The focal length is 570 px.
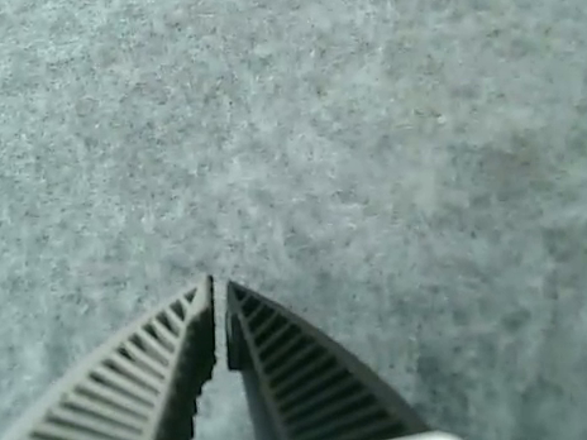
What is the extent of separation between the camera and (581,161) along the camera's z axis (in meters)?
0.168

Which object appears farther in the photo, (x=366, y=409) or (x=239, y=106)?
(x=239, y=106)

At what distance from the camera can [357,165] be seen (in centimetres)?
17.2

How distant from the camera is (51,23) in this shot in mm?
193

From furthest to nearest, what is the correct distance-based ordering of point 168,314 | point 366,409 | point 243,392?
point 243,392 > point 168,314 > point 366,409

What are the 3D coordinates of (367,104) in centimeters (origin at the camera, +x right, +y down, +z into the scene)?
(2.3, -3.6, 17.7)

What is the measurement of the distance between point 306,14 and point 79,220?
0.324 feet

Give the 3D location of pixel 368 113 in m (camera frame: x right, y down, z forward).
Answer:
(0.023, -0.033, 0.177)

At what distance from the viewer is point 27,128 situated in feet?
0.596

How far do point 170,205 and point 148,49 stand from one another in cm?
5.6

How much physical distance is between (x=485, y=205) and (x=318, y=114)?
57 mm

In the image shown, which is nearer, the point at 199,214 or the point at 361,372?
the point at 361,372

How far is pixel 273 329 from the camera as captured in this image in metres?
0.108

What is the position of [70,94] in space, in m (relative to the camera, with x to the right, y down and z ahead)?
(-0.073, -0.041, 0.184)

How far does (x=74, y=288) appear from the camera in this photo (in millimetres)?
165

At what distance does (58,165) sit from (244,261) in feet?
0.221

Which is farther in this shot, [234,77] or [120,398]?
[234,77]

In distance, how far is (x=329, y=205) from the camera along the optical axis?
0.169m

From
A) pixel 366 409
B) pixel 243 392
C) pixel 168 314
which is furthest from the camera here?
pixel 243 392

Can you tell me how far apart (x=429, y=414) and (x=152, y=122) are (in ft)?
0.386

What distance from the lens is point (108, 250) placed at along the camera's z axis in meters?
0.168

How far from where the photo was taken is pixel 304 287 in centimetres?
16.2

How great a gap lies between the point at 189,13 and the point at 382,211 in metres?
0.094
